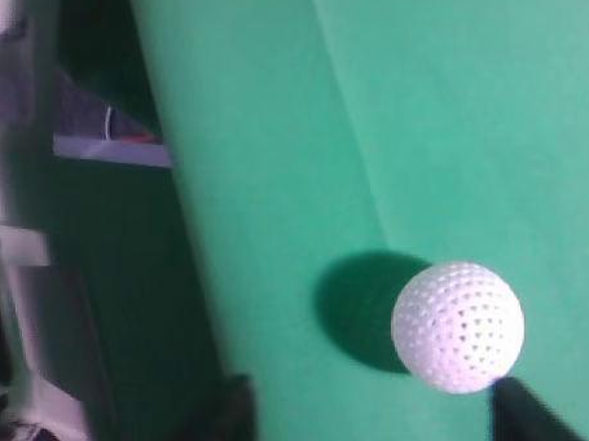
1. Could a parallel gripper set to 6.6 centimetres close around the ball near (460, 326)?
yes
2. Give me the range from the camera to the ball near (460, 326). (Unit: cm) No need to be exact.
approx. 18 centimetres
